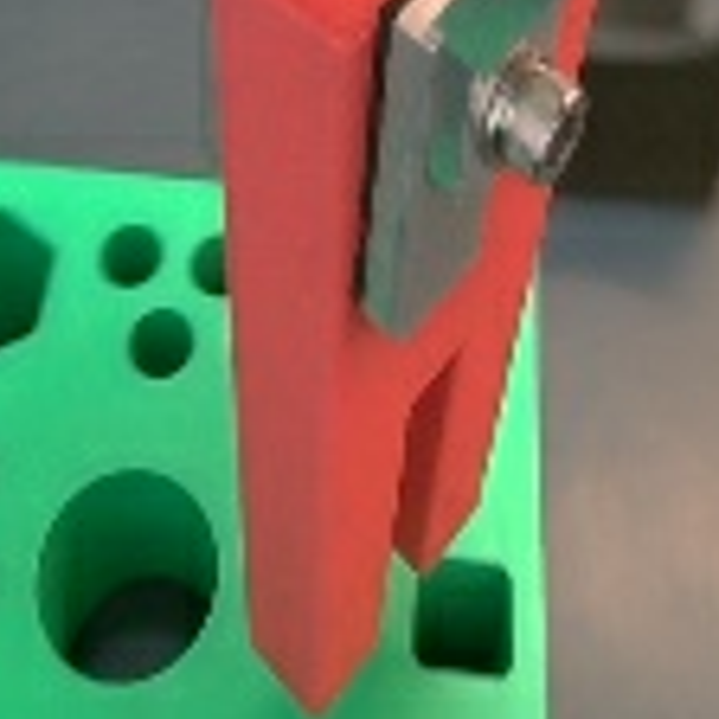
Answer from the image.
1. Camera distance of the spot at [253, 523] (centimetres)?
about 19.4 cm
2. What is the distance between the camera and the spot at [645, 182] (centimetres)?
about 42.2 cm
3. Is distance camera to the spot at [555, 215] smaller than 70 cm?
yes
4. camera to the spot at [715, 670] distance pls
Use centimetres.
about 33.3 cm
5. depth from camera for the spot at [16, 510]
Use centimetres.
about 29.0 cm
